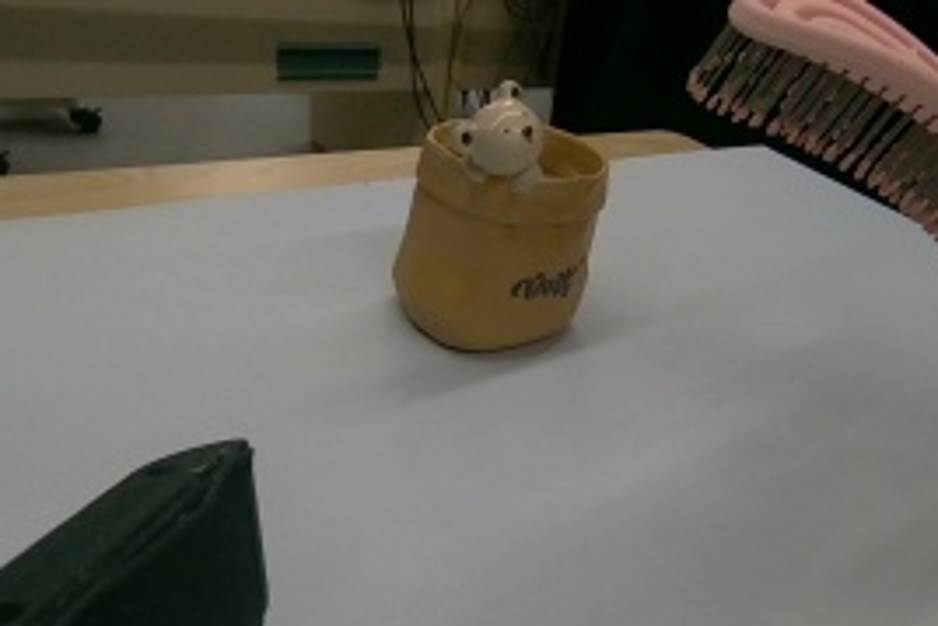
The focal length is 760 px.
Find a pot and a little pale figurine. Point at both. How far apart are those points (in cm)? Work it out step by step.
Pot: at (502, 253), depth ≈ 29.7 cm
Little pale figurine: at (502, 134), depth ≈ 26.4 cm
Gap in the image plane ≈ 3.4 cm
Depth gap = 29.7 - 26.4 = 3.3 cm
Distance = √(gap in the image plane² + depth gap²) = √(3.4² + 3.3²) = 4.7 cm
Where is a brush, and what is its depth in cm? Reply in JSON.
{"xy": [890, 134], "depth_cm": 19.6}
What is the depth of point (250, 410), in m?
0.269
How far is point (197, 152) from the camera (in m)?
1.910
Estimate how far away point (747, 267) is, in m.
0.460
